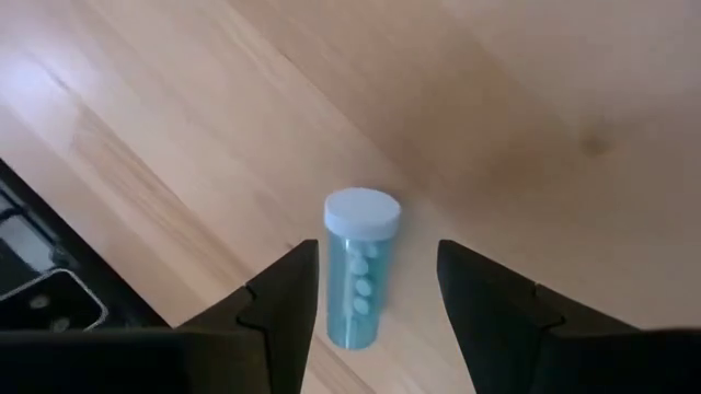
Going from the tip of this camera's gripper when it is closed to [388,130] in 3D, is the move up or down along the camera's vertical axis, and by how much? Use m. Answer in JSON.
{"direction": "up", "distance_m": 0.041}

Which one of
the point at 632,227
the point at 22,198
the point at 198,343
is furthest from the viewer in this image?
the point at 22,198

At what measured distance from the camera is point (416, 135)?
0.402ft

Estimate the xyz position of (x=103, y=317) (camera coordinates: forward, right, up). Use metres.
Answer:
(0.216, -0.151, -0.076)

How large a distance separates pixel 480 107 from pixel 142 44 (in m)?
0.142

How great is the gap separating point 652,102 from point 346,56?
9.0 centimetres

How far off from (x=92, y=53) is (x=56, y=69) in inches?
1.24

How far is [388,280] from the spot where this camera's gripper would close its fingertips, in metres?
0.044

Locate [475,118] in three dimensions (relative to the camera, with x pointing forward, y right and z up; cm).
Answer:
(11.3, 4.0, 2.4)

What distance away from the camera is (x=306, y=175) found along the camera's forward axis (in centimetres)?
14.6

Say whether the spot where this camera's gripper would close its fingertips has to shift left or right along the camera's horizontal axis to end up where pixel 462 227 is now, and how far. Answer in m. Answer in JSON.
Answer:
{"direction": "right", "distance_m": 0.030}

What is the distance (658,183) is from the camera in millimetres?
101

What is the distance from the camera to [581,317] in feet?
0.200

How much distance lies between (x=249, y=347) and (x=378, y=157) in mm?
92

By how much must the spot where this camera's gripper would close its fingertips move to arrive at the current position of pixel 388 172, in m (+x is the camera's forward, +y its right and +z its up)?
(0.022, 0.004, 0.027)

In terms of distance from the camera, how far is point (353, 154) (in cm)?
13.4

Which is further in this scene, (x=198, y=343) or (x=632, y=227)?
(x=632, y=227)

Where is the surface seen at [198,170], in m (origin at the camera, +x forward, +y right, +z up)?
(0.167, -0.071, 0.012)

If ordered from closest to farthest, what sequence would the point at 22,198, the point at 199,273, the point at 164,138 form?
the point at 164,138
the point at 199,273
the point at 22,198

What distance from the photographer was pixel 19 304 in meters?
0.197

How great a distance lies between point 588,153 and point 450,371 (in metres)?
0.106

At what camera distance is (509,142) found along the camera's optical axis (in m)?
0.112

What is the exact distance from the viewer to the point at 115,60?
16.2 centimetres

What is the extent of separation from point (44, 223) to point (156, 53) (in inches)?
6.24

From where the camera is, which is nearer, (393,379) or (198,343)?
(198,343)

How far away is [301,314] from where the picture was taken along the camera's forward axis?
0.081 meters
